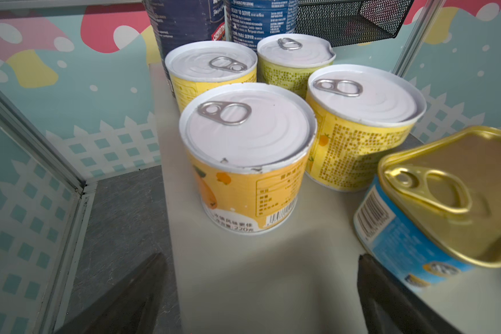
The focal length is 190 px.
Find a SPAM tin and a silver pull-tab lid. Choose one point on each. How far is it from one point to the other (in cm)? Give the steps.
SPAM tin: at (443, 217), depth ≈ 8.5 cm
Silver pull-tab lid: at (211, 109), depth ≈ 11.4 cm
Difference across the image ≈ 12.1 cm
Depth difference = 11.4 − 8.5 = 2.9 cm
Total distance = √(difference across the image² + depth difference²) = √(12.1² + 2.9²) = 12.4 cm
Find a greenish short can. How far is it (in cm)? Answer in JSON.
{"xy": [291, 54], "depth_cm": 17.6}
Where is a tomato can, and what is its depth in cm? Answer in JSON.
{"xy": [205, 65], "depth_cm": 15.6}
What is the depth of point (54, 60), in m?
0.411
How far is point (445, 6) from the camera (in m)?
0.616
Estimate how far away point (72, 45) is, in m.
0.407
